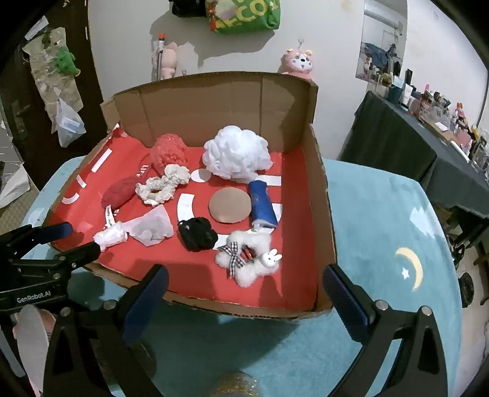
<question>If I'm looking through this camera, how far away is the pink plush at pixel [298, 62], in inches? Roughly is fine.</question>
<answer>The depth is 26 in.</answer>
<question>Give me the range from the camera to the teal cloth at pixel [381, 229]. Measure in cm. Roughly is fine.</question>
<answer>Depth: 22 cm.</answer>
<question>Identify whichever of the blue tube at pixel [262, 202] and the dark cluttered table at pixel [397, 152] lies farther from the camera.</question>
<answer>The dark cluttered table is the more distant one.</answer>
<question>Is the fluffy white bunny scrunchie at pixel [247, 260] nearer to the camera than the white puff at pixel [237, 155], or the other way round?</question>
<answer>Closer: the fluffy white bunny scrunchie</answer>
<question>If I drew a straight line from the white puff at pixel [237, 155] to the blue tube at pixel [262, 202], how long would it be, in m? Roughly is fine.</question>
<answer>Roughly 0.06 m in a straight line.</answer>
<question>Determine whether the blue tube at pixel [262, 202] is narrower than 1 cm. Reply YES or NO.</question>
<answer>NO.</answer>
